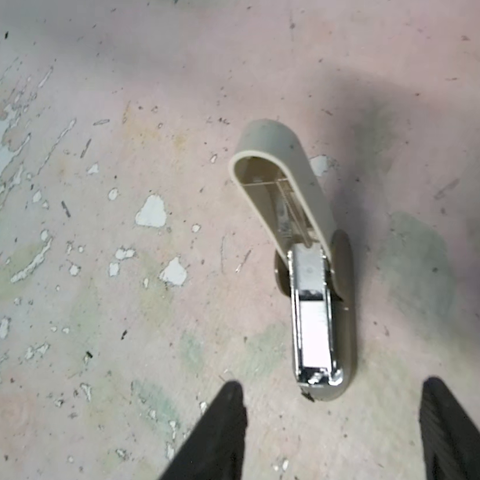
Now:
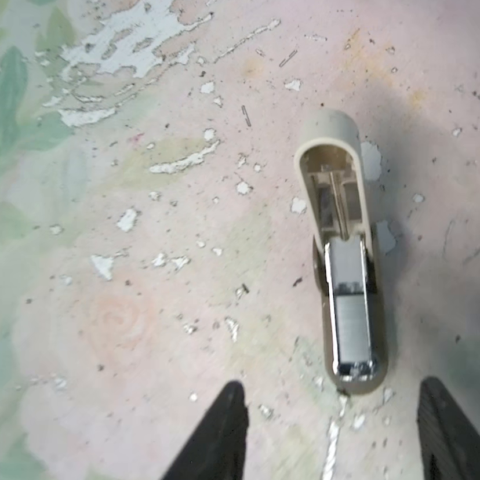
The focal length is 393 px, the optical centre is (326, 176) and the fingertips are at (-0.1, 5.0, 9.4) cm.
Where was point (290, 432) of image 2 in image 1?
[140, 465]
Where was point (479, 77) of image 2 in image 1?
[221, 104]
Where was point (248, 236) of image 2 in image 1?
[84, 309]
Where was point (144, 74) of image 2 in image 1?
out of view
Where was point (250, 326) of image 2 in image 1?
[98, 384]
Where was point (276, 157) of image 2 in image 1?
[92, 235]
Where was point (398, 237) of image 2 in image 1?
[187, 268]
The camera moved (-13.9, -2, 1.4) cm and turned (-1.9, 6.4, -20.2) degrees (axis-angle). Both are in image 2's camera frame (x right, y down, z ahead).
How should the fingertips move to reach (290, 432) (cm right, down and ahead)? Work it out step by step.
In image 1: (140, 465)
Lens distortion: small
With the camera's turn undone = (140, 465) rotated by (1.9, -6.4, 20.2) degrees = (-5, 373)
Parallax in x = -5 − 290 = -295 px
Pixels from centre = -5 − 326 = -331 px
Depth = (focal length × move right − pixels from centre × move ahead) ÷ parallax = (393 × (-13.9) − (-331) × 1.4) ÷ (-295) = (-5462.7 − (-463.4)) ÷ (-295) = -4999.3 ÷ (-295) = 16.9 cm
Right of the camera ≈ -1.6 cm
Down from the camera ≈ 10.3 cm
From the fingertips = (right, down, depth) − fingertips = (-1.6, 10.3, 16.9) − (-0.1, 5.0, 9.4) = (-1.5, 5.3, 7.5) cm
Between the fingers? no
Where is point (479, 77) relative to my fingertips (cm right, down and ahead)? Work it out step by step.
In image 1: (221, 104)
Lens distortion: small
With the camera's turn undone = (221, 104) rotated by (1.9, -6.4, 20.2) degrees = (208, 47)
Parallax in x = 208 − 479 = -271 px
Pixels from centre = 208 − 326 = -118 px
Depth = (focal length × move right − pixels from centre × move ahead) ÷ parallax = (393 × (-13.9) − (-118) × 1.4) ÷ (-271) = (-5462.7 − (-165.2)) ÷ (-271) = -5297.5 ÷ (-271) = 19.5 cm
Right of the camera ≈ 7.7 cm
Down from the camera ≈ -4.6 cm
From the fingertips = (right, down, depth) − fingertips = (7.7, -4.6, 19.5) − (-0.1, 5.0, 9.4) = (7.8, -9.6, 10.1) cm
Between the fingers? no
